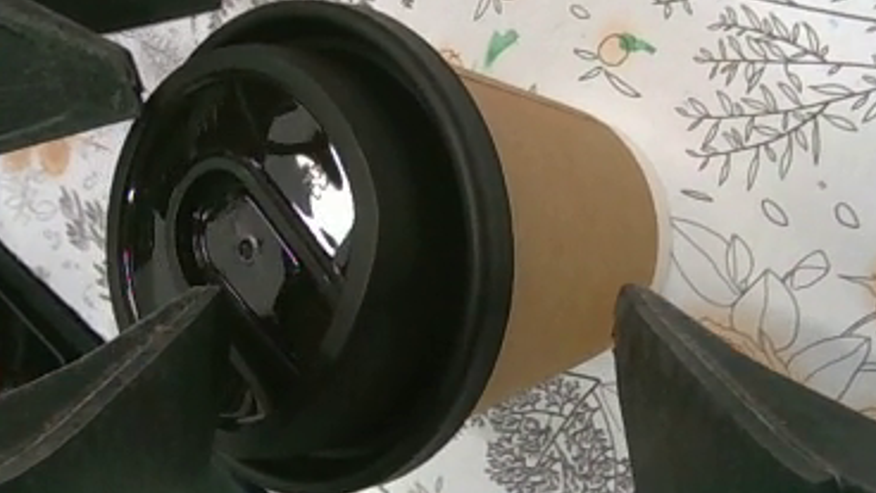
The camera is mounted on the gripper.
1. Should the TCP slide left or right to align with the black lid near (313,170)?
Left
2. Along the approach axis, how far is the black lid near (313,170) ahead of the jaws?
1.6 cm
